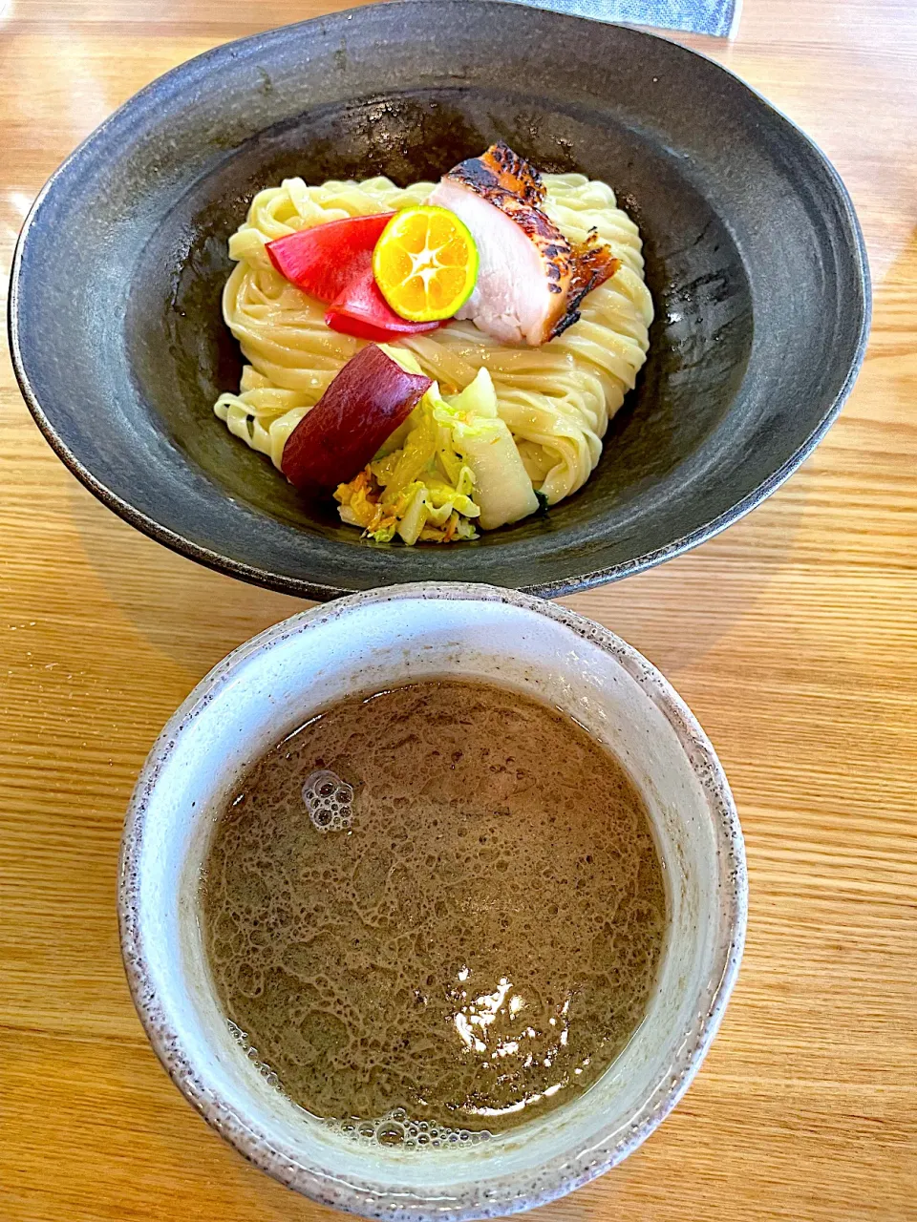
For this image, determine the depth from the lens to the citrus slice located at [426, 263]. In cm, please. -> Roughly 34.8 centimeters
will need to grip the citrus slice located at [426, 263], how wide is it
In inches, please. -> Roughly 1.3 inches
